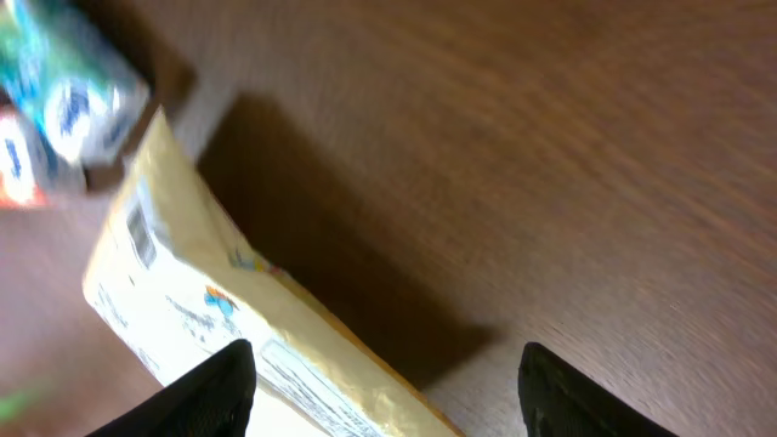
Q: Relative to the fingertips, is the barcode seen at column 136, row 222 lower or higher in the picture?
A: higher
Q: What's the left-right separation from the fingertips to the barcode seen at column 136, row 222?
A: left by 10 centimetres
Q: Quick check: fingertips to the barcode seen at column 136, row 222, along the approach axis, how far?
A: 7 centimetres
